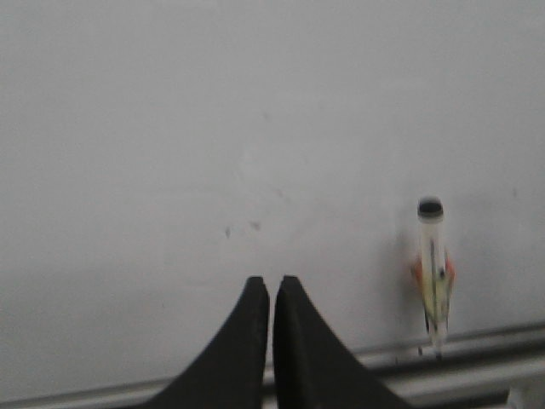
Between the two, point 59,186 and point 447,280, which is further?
point 447,280

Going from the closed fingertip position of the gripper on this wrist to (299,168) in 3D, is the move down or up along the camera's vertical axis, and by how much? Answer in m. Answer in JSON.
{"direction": "up", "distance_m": 0.044}

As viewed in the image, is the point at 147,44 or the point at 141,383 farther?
the point at 141,383

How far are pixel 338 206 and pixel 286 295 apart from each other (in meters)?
0.165

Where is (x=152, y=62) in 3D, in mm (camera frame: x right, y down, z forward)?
(-59, -61, 207)

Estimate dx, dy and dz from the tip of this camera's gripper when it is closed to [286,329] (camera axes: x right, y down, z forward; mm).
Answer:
(3, -4, -31)

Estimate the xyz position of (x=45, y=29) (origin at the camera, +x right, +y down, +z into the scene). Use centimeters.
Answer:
(-10.4, -7.2, 19.4)

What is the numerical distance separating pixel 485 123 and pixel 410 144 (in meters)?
0.048

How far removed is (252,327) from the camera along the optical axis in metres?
0.085

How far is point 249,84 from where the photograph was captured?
220 mm

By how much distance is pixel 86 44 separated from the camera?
19.9cm

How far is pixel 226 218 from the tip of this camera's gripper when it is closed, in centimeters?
13.6

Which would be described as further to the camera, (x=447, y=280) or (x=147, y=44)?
(x=447, y=280)

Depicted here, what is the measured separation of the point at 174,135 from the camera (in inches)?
8.78

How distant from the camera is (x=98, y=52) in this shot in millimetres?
201

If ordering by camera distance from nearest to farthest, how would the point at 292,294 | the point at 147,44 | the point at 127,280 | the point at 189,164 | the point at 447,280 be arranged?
the point at 292,294, the point at 147,44, the point at 189,164, the point at 127,280, the point at 447,280

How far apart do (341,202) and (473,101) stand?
0.096 meters

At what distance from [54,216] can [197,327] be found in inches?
4.49

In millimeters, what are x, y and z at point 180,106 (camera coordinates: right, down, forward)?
(-48, -42, 217)

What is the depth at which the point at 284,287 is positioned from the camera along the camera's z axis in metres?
0.104

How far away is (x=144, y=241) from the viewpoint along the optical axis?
0.244 meters

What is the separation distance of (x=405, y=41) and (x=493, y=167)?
10.4cm

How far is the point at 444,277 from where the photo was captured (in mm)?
269

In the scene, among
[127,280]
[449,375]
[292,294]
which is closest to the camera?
[292,294]

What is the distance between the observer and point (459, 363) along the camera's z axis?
1.135 feet

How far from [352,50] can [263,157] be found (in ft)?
0.242

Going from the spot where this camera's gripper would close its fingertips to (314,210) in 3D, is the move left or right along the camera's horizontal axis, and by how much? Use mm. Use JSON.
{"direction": "right", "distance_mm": 26}
